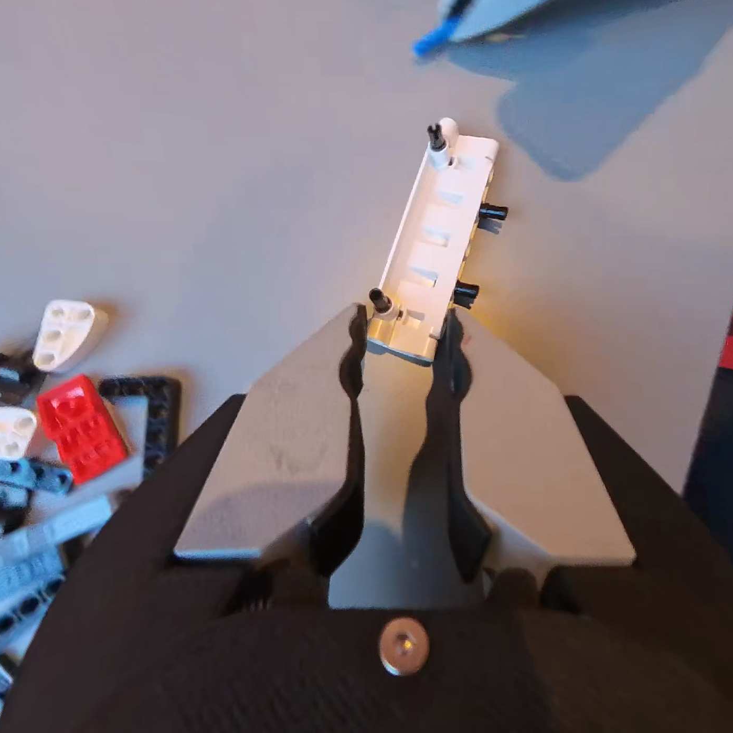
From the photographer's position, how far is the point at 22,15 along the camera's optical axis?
177mm

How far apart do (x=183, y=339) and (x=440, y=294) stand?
93 millimetres

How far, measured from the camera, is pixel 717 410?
0.22 m

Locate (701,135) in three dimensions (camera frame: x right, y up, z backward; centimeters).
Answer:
(13.9, 9.7, -15.8)

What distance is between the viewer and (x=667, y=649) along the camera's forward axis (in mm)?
51

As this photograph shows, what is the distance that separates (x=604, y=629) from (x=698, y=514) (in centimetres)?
23.4

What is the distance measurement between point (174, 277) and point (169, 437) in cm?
5.7

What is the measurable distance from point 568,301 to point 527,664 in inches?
5.22

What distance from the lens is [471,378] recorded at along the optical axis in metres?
0.10

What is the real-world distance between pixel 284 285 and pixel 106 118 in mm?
97

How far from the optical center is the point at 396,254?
0.15 m

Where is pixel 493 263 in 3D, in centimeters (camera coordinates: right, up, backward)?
(4.9, 4.0, -15.5)

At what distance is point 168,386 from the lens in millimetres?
147

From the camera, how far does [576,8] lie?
0.17 m

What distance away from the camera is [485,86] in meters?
0.17

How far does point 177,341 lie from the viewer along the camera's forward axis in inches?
6.18

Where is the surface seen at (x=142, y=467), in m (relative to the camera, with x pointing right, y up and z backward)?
(-0.070, -0.031, -0.144)
